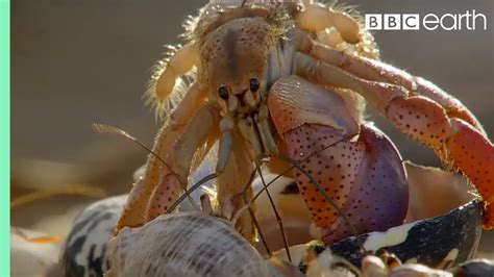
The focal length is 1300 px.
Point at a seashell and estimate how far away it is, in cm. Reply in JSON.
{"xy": [424, 228], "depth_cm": 16.6}
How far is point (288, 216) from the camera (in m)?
0.199
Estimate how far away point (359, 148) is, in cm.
17.5
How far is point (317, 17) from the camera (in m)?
0.183
